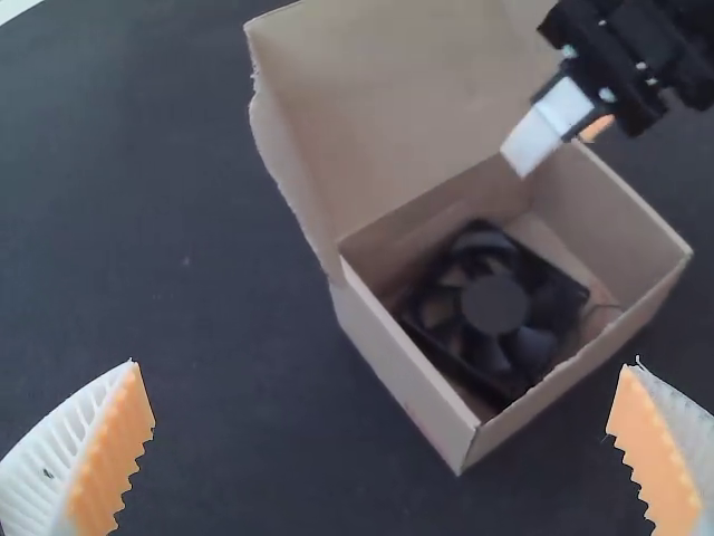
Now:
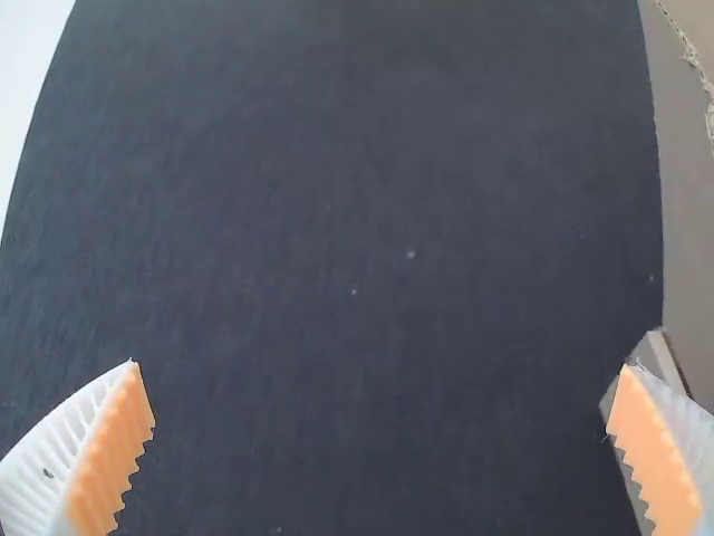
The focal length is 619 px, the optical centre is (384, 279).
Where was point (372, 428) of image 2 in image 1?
[184, 383]
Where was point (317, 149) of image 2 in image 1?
[111, 207]
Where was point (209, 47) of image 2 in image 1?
[25, 152]
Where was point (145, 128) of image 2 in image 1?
out of view
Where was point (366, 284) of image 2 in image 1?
[160, 289]
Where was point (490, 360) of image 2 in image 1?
[254, 316]
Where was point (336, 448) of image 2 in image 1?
[165, 403]
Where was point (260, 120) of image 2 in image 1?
[70, 197]
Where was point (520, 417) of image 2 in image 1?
[284, 349]
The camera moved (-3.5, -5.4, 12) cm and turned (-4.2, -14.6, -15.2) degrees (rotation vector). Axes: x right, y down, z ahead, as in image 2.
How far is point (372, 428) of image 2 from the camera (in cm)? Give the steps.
Match in image 1: (184, 383)
Lens distortion: too large to triangulate
Depth by eye ≈ 28.5 cm
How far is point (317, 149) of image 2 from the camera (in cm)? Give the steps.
Match in image 1: (111, 207)
Lens distortion: too large to triangulate
Depth by eye ≈ 37.1 cm
